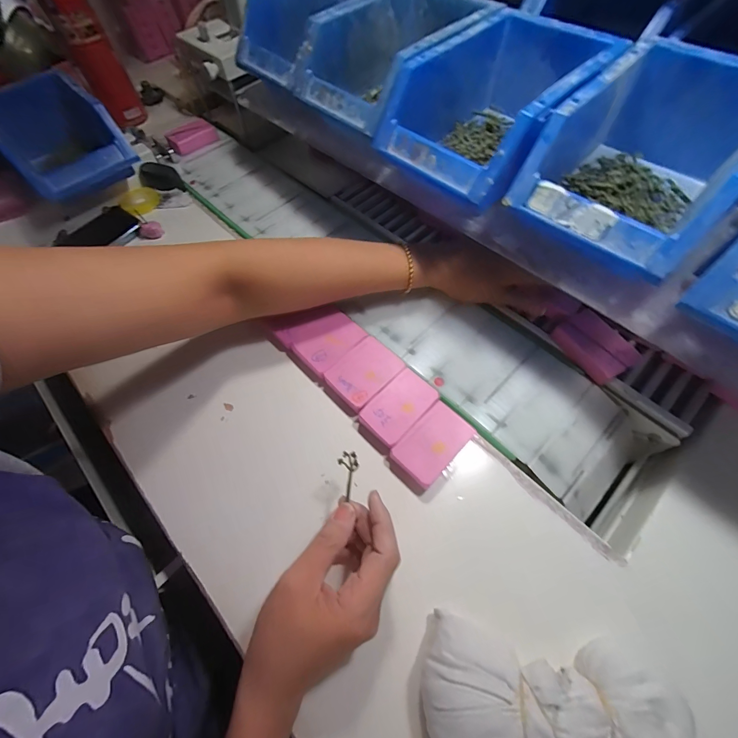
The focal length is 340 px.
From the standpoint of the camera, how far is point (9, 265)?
7.39 inches

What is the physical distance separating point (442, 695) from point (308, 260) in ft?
1.121

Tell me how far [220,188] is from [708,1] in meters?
0.554

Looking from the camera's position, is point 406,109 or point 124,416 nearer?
point 406,109

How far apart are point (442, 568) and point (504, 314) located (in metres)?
0.265

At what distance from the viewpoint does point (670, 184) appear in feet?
0.950

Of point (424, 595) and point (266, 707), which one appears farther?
point (424, 595)

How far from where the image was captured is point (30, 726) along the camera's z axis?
173mm

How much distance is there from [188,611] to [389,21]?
63.7cm

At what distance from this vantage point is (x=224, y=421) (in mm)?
341

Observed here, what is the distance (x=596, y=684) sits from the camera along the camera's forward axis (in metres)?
0.223

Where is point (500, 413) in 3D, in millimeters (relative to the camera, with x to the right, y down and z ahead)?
(124, 43, 325)

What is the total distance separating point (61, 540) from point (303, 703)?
0.649 ft

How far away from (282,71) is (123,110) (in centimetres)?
46.5

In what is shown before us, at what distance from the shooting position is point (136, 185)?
1.665 ft

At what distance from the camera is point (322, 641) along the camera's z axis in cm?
20.1

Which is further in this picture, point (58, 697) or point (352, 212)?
point (352, 212)

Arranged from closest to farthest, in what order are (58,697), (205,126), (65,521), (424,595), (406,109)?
1. (58,697)
2. (65,521)
3. (424,595)
4. (406,109)
5. (205,126)

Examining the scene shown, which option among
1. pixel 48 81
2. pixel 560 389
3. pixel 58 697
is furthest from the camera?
pixel 48 81

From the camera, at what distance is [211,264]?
11.13 inches

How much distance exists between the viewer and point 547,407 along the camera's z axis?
1.079 feet

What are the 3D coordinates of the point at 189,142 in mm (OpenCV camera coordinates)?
(-283, -358, 541)

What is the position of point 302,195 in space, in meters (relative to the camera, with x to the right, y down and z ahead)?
(-0.095, -0.248, 0.493)
